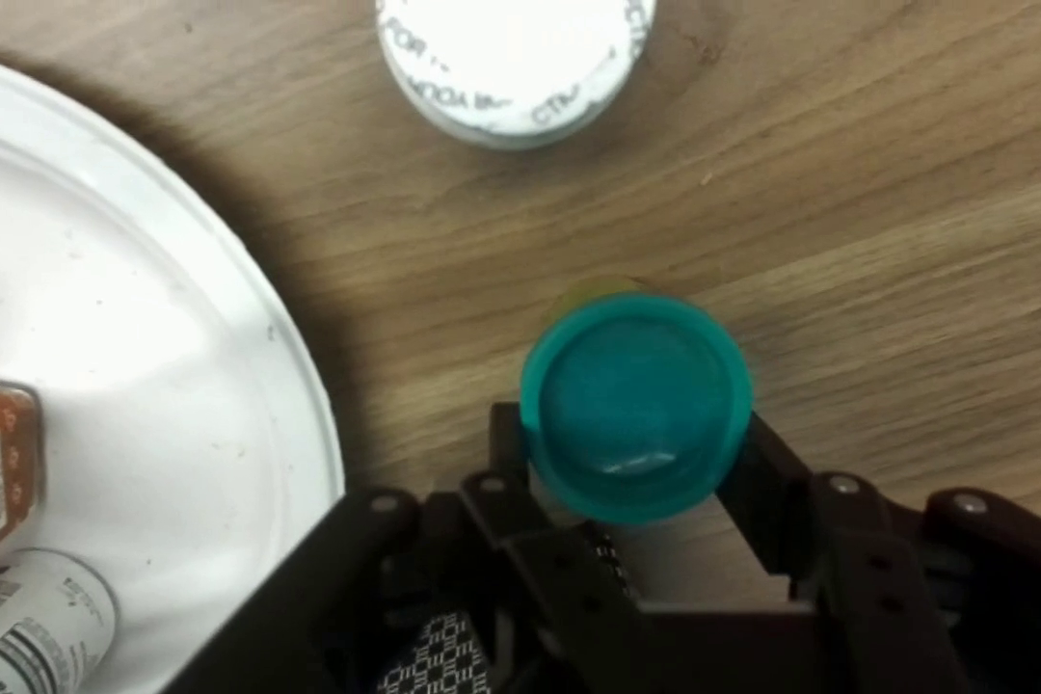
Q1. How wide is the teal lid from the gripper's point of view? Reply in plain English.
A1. A grasp on the teal lid requires a jaw opening of about 2.0 inches.

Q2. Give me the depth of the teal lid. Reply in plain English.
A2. The teal lid has a depth from the camera of 6.4 inches.

